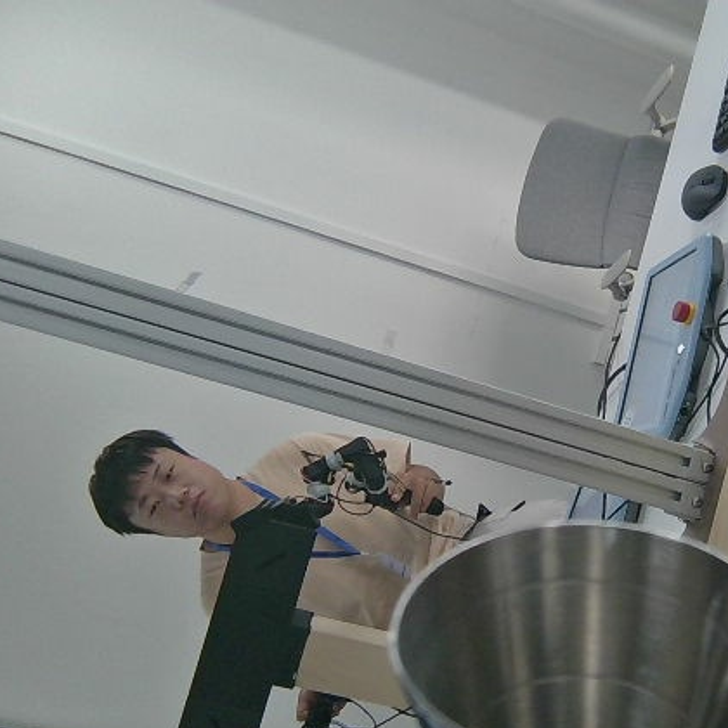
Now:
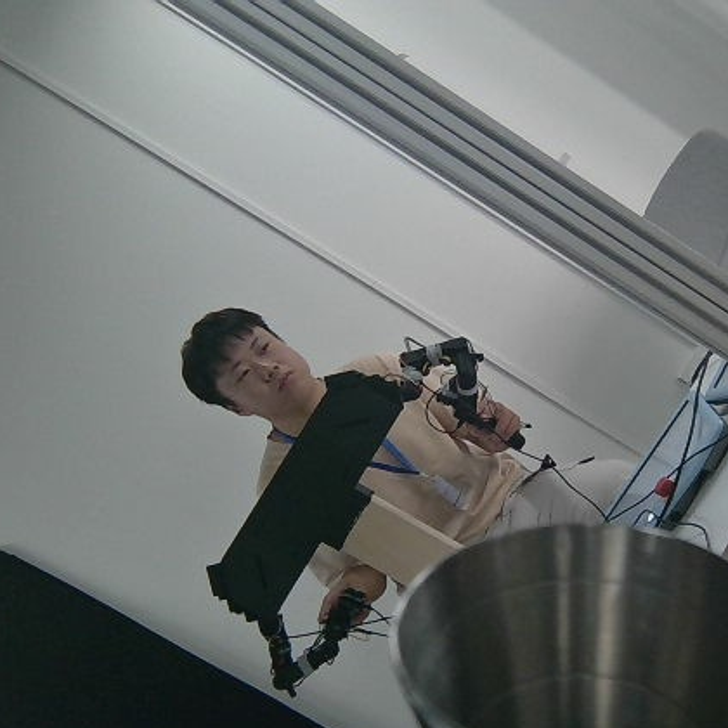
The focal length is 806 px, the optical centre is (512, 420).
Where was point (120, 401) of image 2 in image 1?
[43, 540]
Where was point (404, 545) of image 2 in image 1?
[354, 662]
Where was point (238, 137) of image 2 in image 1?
[87, 239]
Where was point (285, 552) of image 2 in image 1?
[239, 705]
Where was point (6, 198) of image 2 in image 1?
out of view
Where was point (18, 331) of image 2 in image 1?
out of view
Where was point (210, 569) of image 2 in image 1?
out of view
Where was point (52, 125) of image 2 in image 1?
out of view
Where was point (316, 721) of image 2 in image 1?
out of view
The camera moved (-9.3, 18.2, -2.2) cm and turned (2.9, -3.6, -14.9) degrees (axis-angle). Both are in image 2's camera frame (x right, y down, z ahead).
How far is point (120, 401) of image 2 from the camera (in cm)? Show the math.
Match in image 1: (43, 540)
Lens distortion: small
With the camera's turn undone = (43, 540) rotated by (-2.9, 3.6, 14.9) degrees = (86, 462)
Shift in y = 462 - 401 = 61 px
Pixels from centre = 462 - 420 = 42 px
Depth = (focal length * move down - pixels from centre * move ahead) / shift = (806 * 18.2 - 42 * (-2.2)) / 61 = (14669.2 - (-92.4)) / 61 = 14761.6 / 61 = 242.0 cm
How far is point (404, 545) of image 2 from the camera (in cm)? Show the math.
Match in image 1: (354, 662)
Lens distortion: small
With the camera's turn undone = (354, 662) rotated by (-2.9, 3.6, 14.9) degrees = (341, 661)
Shift in y = 661 - 545 = 116 px
Pixels from centre = 661 - 420 = 241 px
Depth = (focal length * move down - pixels from centre * move ahead) / shift = (806 * 18.2 - 241 * (-2.2)) / 116 = (14669.2 - (-530.2)) / 116 = 15199.4 / 116 = 131.0 cm
